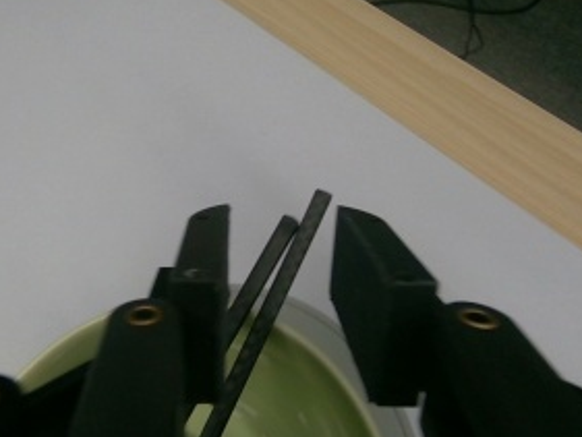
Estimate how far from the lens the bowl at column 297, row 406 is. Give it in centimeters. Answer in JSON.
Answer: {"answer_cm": 16.0}
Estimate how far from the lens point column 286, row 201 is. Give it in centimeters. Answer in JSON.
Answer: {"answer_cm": 24.5}
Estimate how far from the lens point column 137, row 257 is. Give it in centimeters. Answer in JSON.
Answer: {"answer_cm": 22.2}
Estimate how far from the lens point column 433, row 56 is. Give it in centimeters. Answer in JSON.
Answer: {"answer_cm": 33.5}
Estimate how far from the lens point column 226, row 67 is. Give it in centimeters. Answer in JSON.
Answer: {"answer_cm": 28.7}
